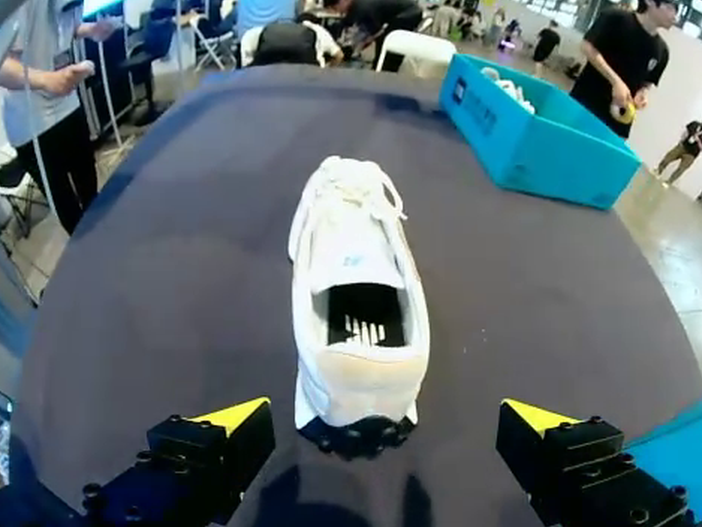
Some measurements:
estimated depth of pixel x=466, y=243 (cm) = 36.2
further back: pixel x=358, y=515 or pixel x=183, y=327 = pixel x=183, y=327
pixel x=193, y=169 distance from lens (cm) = 41.8
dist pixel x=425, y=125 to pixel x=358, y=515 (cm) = 62.5
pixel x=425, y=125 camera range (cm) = 57.3
